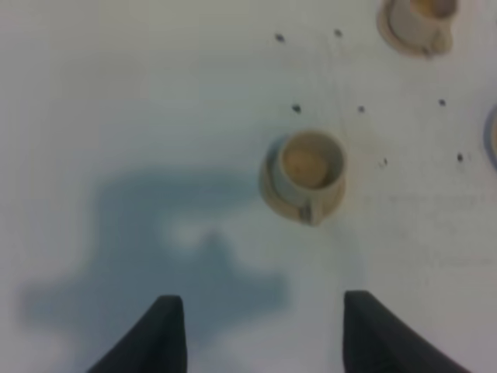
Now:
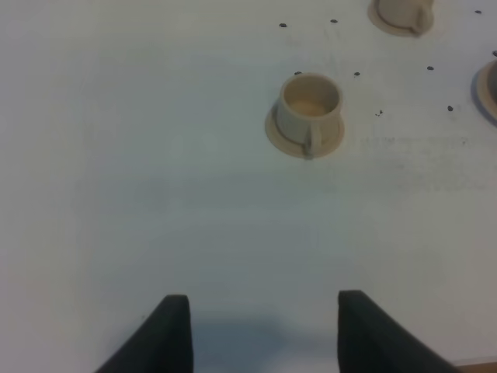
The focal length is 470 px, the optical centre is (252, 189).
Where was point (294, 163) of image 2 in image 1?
[289, 229]
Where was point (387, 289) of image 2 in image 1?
out of view
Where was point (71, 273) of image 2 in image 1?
out of view
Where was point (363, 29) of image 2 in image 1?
[370, 45]
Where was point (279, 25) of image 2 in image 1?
[275, 37]
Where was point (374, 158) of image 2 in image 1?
[376, 222]
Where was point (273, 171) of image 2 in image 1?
[266, 240]
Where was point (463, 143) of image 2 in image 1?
[471, 203]
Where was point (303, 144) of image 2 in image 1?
[301, 209]
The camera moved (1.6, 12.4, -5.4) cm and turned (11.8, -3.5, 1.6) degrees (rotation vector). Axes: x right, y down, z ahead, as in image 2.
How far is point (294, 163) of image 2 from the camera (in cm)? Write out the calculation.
Same point in image 1: (289, 229)
Lens distortion: small
With the camera's turn undone = (289, 229) rotated by (-11.8, 3.5, -1.6) degrees = (323, 329)
Disparity in y = 329 - 163 = 166 px
Pixels from centre = 329 - 189 = 140 px
Depth = (focal length × move down - pixels from centre × move ahead) / disparity = (470 × 12.4 - 140 × (-5.4)) / 166 = (5828 - (-756)) / 166 = 6584 / 166 = 39.7 cm
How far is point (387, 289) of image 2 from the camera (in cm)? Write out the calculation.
Same point in image 1: out of view, so can't triangulate
Depth ≈ 33.5 cm
